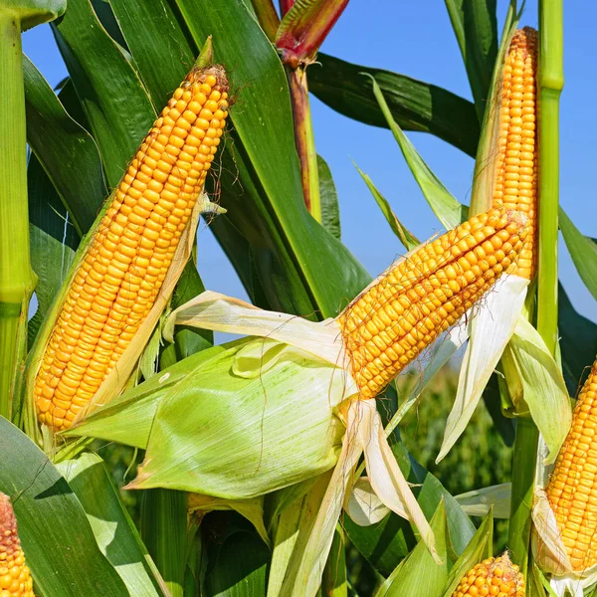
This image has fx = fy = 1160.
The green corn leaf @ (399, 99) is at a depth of 85.0 centimeters.
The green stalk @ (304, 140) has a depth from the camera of 71.4 centimeters.
